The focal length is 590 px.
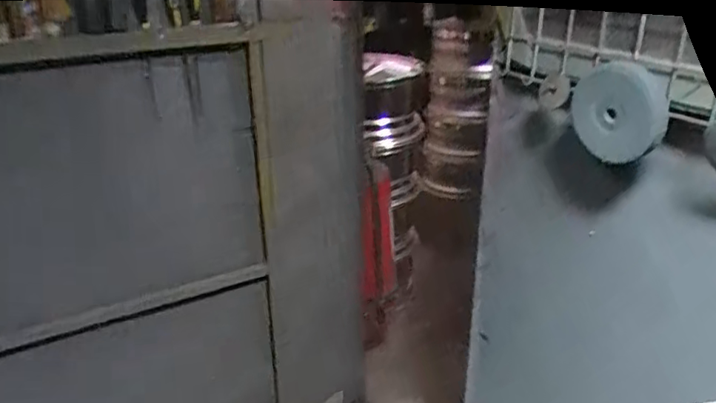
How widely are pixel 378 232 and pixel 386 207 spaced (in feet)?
0.29

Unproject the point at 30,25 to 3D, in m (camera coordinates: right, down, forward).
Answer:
(-0.559, -0.300, 1.006)

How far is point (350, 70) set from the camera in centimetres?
124.3

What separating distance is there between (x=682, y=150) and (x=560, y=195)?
0.777 feet

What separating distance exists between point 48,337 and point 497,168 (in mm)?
1012

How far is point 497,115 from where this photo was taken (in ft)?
3.23

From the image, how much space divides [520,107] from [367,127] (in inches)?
40.75

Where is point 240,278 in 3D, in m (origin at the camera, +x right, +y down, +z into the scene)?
(-0.305, 0.200, 1.527)

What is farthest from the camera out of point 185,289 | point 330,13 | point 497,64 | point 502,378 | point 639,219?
point 185,289

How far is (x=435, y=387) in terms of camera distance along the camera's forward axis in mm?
2016

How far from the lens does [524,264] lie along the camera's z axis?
1.01 m

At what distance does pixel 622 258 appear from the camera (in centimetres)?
85.0

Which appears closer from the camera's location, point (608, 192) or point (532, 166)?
point (608, 192)

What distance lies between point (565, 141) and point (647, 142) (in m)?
0.19

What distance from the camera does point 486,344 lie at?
3.580 feet

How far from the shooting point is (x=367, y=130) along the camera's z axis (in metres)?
1.97

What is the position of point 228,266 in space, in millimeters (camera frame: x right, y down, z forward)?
(-323, 161, 1471)

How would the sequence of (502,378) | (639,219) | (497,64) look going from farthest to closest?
1. (502,378)
2. (497,64)
3. (639,219)

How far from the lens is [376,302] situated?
6.283 feet

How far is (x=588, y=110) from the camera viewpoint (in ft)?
2.45

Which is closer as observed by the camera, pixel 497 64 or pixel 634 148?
pixel 634 148

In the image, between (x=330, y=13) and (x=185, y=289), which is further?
(x=185, y=289)

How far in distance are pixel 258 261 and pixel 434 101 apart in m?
1.67
